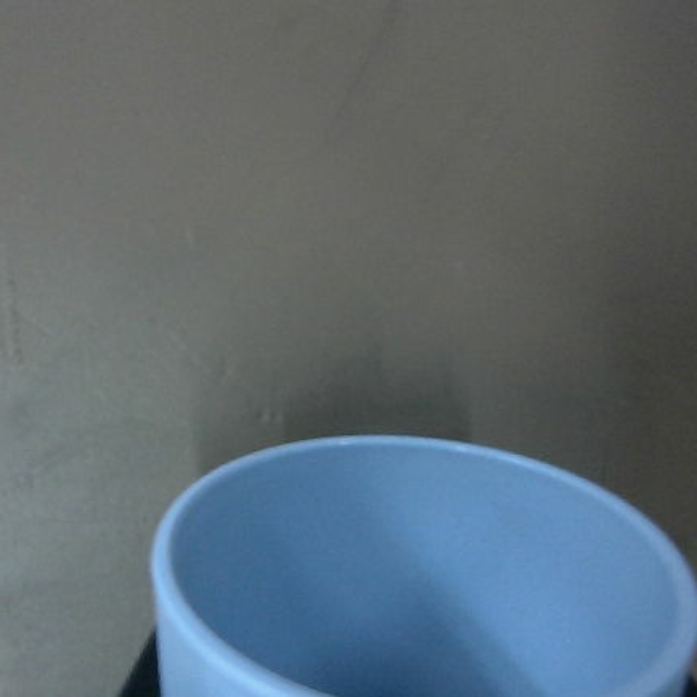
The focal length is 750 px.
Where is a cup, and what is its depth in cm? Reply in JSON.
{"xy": [365, 588], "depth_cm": 14.4}
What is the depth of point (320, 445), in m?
0.142
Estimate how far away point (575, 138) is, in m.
0.142
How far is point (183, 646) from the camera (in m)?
0.104
